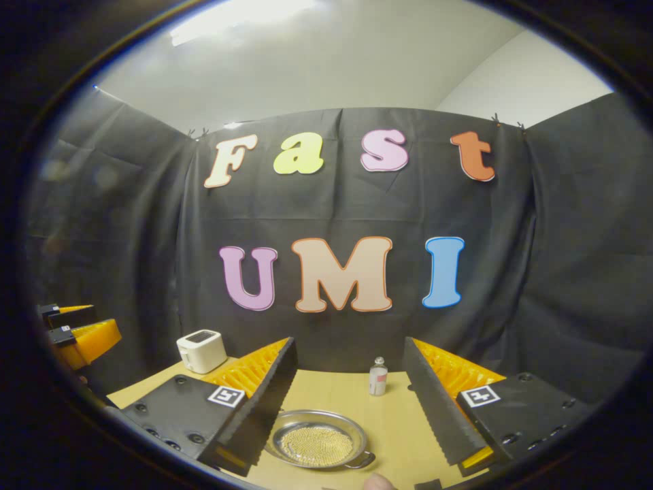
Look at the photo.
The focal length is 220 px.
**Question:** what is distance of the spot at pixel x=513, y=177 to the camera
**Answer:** ~30 inches.

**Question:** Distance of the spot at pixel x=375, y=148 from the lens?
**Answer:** ~35 inches.

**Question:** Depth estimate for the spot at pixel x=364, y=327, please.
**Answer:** ~31 inches.

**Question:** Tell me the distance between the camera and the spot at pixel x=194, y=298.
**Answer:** ~34 inches.

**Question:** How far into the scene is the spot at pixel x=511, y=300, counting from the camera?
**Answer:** ~27 inches.

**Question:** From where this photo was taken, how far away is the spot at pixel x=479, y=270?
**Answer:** ~29 inches.

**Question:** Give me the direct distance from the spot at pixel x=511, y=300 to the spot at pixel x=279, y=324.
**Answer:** ~41 inches.

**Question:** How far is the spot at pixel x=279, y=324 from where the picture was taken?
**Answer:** ~33 inches.

